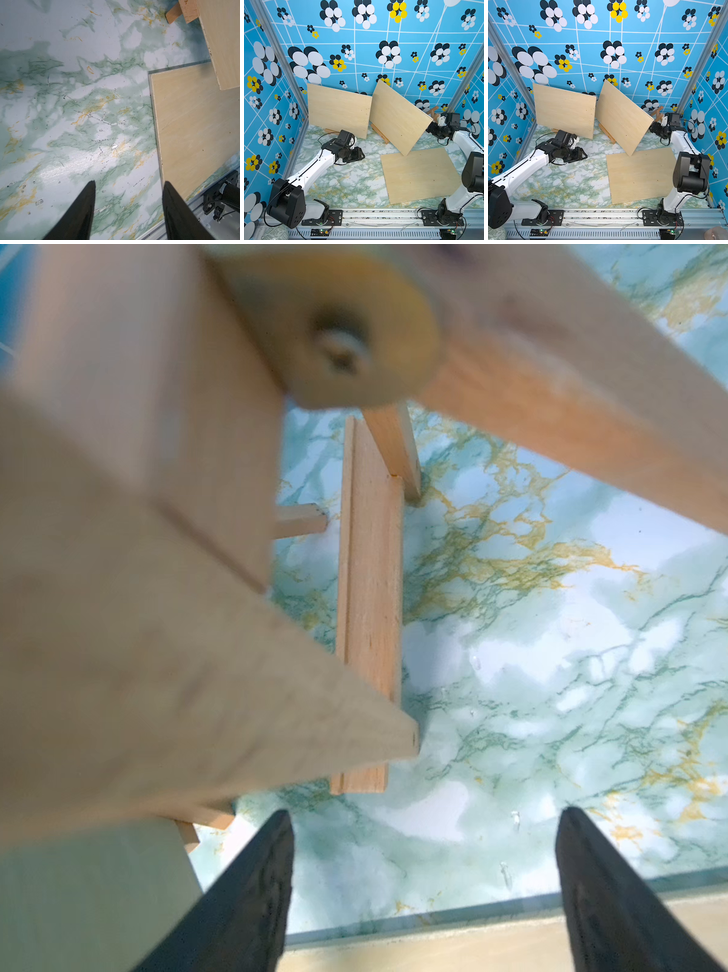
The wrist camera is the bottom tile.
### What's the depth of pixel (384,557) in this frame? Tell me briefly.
Roughly 213mm from the viewpoint.

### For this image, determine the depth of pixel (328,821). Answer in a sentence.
I'd estimate 269mm.

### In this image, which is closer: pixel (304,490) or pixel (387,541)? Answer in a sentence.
It looks like pixel (387,541) is nearer.

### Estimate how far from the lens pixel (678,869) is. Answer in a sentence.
Pixel (678,869) sits about 163mm away.

